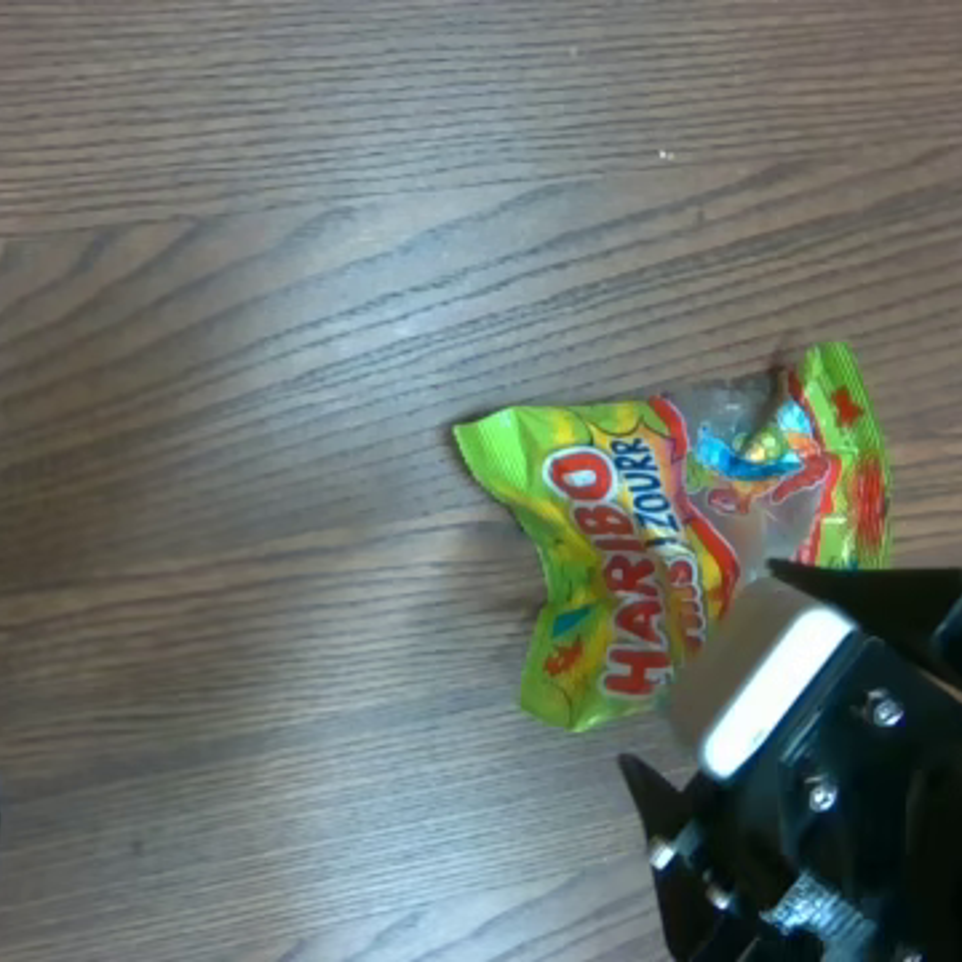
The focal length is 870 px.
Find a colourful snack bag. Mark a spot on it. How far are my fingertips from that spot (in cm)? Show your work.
Where the fingertips would meet: pixel (431, 791), depth ≈ 9.5 cm
Colourful snack bag: pixel (682, 485), depth ≈ 31.6 cm
Ahead = object depth - fingertip depth = 31.6 - 9.5 = 22.1 cm
Right of the fingertips ≈ 8.9 cm
Down from the fingertips ≈ -3.4 cm
Straight-line distance = √(ahead² + right² + down²) = √(22.1² + 8.9² + (-3.4)²) = 24.1 cm
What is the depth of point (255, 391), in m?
0.320
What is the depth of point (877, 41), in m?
0.349
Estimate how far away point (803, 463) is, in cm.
34.0
